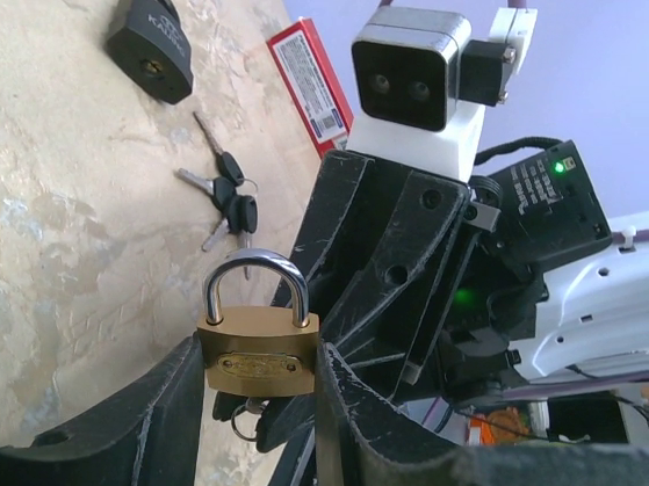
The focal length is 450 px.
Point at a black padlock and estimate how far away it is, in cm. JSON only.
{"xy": [146, 41], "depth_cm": 26.3}
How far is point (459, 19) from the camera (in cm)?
16.8
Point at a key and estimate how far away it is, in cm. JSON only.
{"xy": [226, 165], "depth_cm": 34.3}
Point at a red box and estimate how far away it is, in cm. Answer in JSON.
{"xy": [296, 49], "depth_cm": 49.9}
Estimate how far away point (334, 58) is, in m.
0.649
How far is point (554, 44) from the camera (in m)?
0.559
